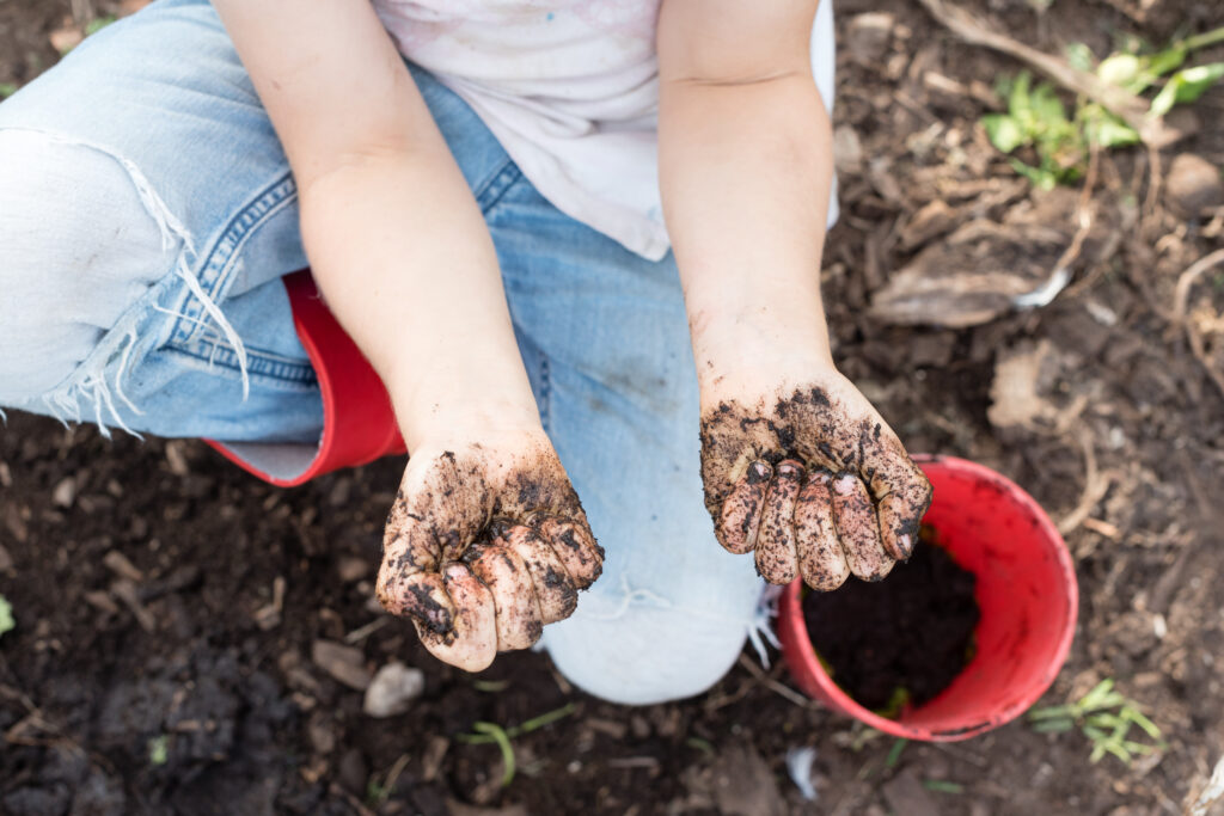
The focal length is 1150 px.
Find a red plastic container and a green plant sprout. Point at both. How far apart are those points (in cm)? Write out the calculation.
Red plastic container: pixel (1002, 596), depth ≈ 54.1 cm
Green plant sprout: pixel (1102, 723), depth ≈ 54.3 cm
Difference across the image ≈ 7.7 cm
Depth difference = 54.3 − 54.1 = 0.2 cm
Distance = √(difference across the image² + depth difference²) = √(7.7² + 0.2²) = 7.7 cm
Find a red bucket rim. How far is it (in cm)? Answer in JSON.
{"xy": [987, 721], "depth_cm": 46.4}
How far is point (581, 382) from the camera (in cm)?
47.7
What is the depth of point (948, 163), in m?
0.611
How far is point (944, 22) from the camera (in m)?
0.623
